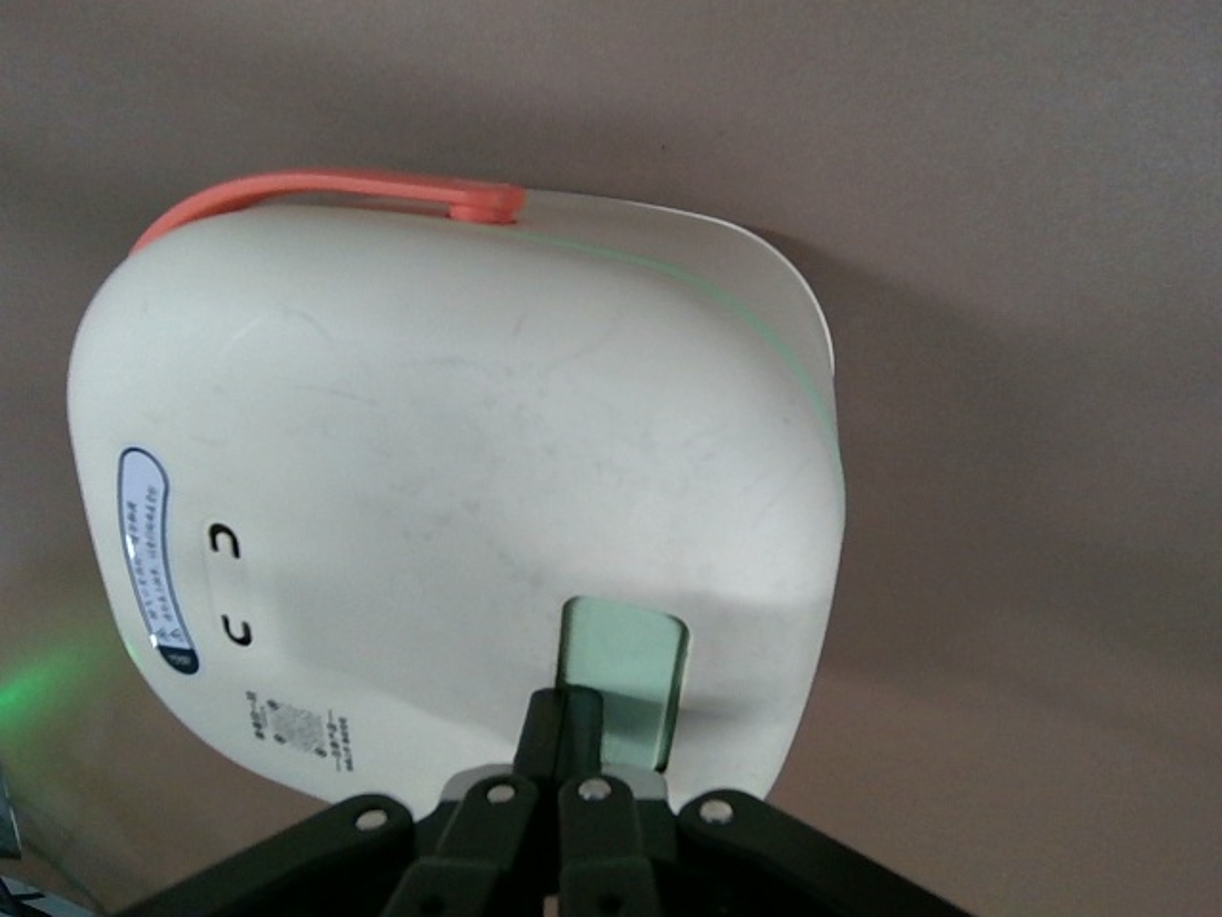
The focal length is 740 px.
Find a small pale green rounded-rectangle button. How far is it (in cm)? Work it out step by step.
Position in the image: (631, 658)
Edge pixels: (559, 674), (677, 693)
Apparent size = sqrt((677 - 559)**2 + (693 - 674)**2) = 120 px
Physical size ~ 2.5 cm
Distance from the camera = focal length * physical size / apparent size = 740 * 2.5 / 120 = 15.4 cm
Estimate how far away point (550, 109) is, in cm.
28.8
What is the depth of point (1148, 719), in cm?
31.4
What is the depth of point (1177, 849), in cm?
33.4
